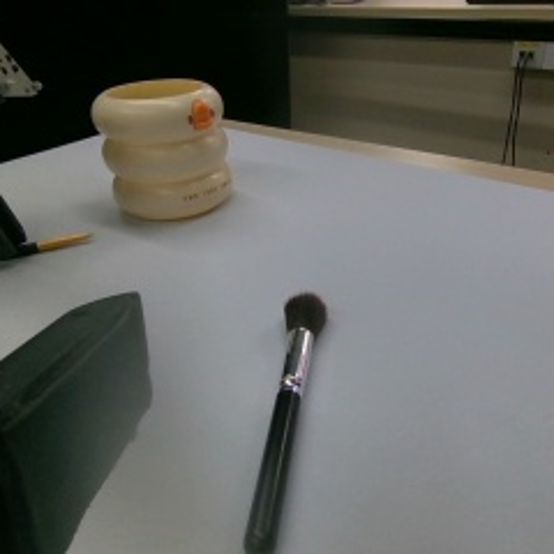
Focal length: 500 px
which nearer the thin brush located at column 26, row 248 or the makeup brush located at column 285, row 405:
the makeup brush
the pot located at column 162, row 146_width:
97 mm
direct distance the makeup brush located at column 285, row 405–the pot located at column 162, row 146:
252 mm
